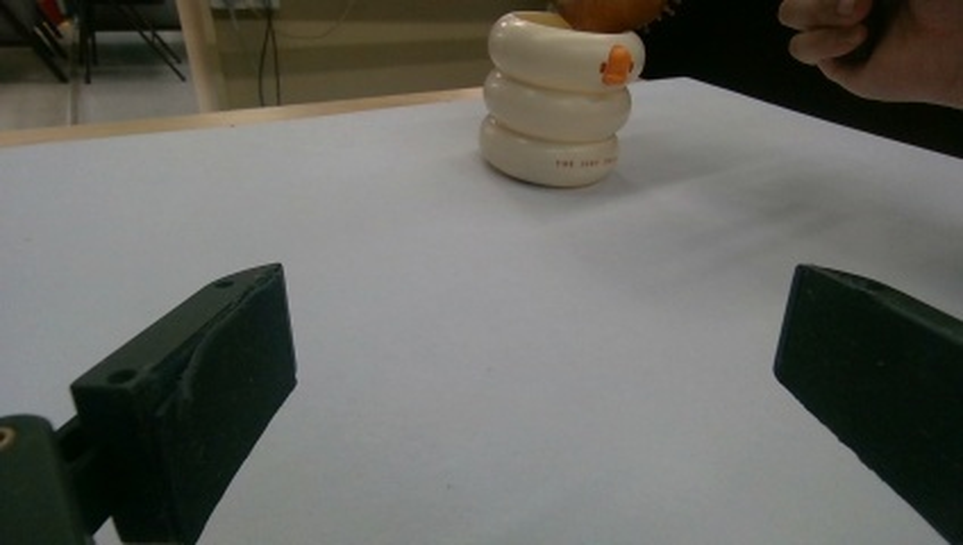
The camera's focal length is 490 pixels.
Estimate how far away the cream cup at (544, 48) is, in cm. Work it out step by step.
Real size ≈ 9.9 cm
Opposite edges: (489, 35), (639, 72)
Apparent size = √((639 - 489)² + (72 - 35)²) = 154 px
Depth = focal length · real size / apparent size = 490 · 9.9 / 154 = 31.5 cm
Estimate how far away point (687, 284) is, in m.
0.261
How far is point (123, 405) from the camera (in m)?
0.054
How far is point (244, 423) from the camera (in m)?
0.074
